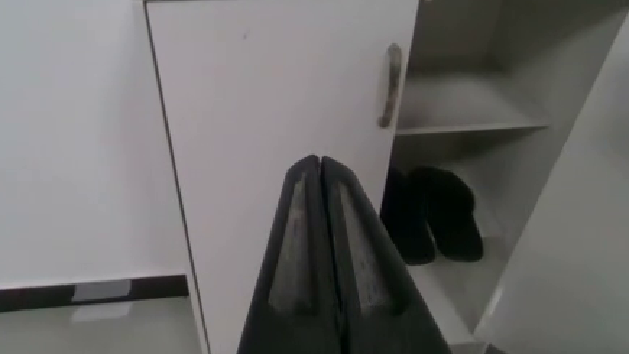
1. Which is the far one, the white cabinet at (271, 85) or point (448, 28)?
point (448, 28)
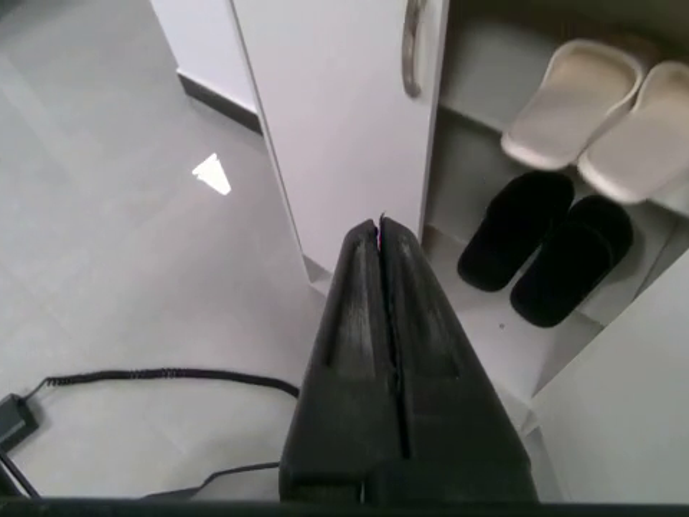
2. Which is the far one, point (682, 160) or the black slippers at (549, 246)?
black slippers at (549, 246)
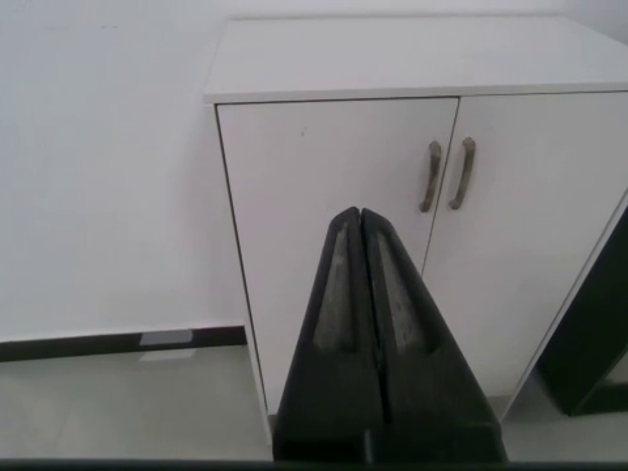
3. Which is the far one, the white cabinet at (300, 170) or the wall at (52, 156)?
wall
